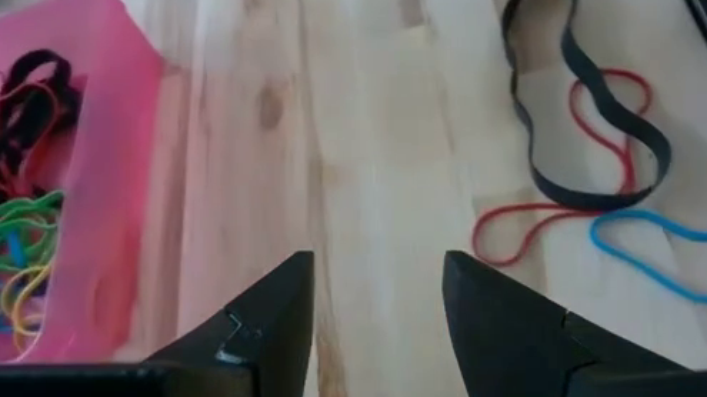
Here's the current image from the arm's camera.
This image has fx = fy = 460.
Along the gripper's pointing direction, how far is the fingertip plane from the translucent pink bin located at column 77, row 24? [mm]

The approach depth from the fingertips to the translucent pink bin located at column 77, row 24 is about 281 mm.

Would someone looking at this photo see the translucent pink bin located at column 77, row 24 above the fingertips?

Yes.

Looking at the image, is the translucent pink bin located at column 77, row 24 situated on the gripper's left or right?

For alignment with the translucent pink bin located at column 77, row 24, the direction of travel is left.

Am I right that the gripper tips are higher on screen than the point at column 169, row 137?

No.

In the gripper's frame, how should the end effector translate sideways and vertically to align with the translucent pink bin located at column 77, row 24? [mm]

To line the gripper up with the translucent pink bin located at column 77, row 24 in its own frame, it should move 219 mm to the left and 59 mm up.

